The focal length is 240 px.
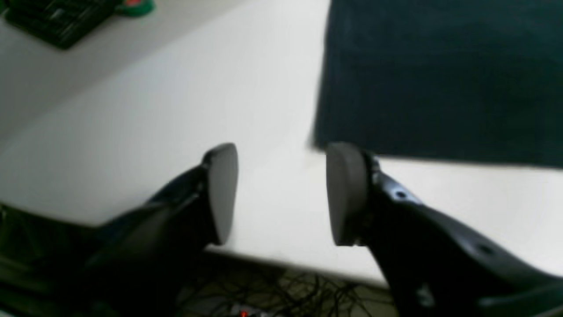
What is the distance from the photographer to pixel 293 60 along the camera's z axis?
1.014ft

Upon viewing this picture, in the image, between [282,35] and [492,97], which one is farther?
[282,35]

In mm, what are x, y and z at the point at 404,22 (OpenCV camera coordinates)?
(160, -187, 321)

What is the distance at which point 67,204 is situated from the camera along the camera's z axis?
0.238m

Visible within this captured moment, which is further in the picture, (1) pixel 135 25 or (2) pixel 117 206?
(1) pixel 135 25

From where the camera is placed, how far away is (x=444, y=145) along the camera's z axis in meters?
0.226

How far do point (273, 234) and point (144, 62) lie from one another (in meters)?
0.313

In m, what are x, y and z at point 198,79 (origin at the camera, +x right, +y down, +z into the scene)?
(-0.115, -0.107, 0.312)

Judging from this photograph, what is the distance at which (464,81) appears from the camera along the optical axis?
0.259 metres

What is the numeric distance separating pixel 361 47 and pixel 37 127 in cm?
42.2

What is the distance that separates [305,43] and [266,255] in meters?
0.271

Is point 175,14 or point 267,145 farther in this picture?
point 175,14

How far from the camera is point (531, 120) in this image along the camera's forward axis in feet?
0.740

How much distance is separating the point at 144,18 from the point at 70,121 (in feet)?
0.737

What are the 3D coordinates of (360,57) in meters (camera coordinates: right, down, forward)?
(0.093, -0.129, 0.298)

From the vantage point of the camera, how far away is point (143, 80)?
0.322m

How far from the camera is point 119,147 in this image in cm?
26.8

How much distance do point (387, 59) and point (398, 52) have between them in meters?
0.019

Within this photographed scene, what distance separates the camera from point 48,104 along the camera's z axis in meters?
0.314

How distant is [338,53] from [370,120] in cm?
11.2

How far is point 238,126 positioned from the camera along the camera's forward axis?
0.265 meters
